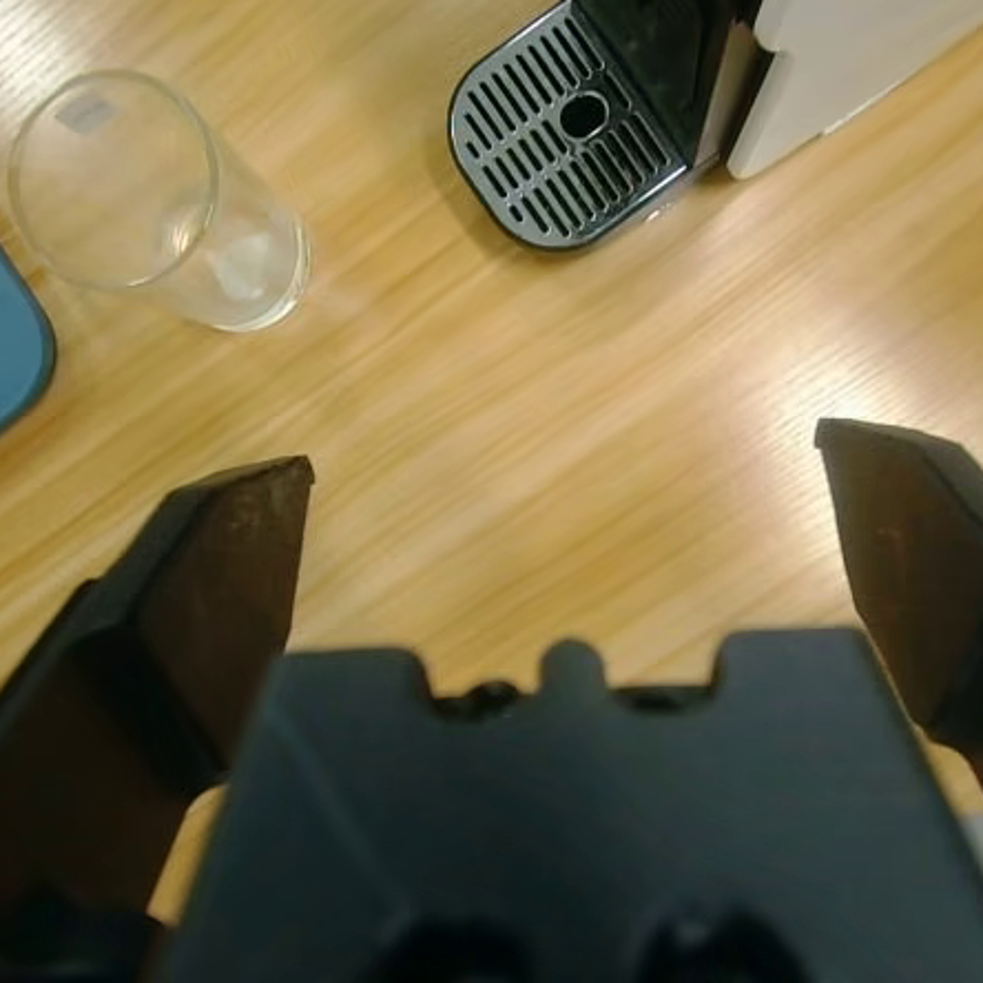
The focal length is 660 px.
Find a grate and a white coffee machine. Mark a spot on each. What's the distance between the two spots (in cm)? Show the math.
Grate: at (563, 153), depth ≈ 26.3 cm
White coffee machine: at (707, 43), depth ≈ 18.9 cm
Difference across the image ≈ 4.2 cm
Depth difference = 26.3 - 18.9 = 7.4 cm
Straight-line distance = √(difference across the image² + depth difference²) = √(4.2² + 7.4²) = 8.5 cm
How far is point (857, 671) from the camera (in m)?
0.054
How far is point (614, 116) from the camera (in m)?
0.262
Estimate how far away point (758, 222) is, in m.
0.286
